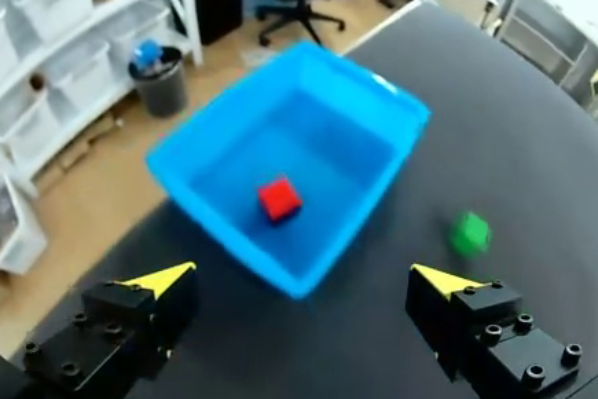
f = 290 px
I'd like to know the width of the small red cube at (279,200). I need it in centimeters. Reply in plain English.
To fit around the small red cube at (279,200), the fingers should spread 3.2 cm.
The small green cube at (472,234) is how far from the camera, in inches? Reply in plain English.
The range from the camera to the small green cube at (472,234) is 10.0 in.
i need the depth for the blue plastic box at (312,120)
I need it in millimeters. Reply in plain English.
In camera coordinates, the blue plastic box at (312,120) has a depth of 346 mm.
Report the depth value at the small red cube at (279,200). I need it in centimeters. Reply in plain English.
The small red cube at (279,200) lies at roughly 25.2 cm from the camera.
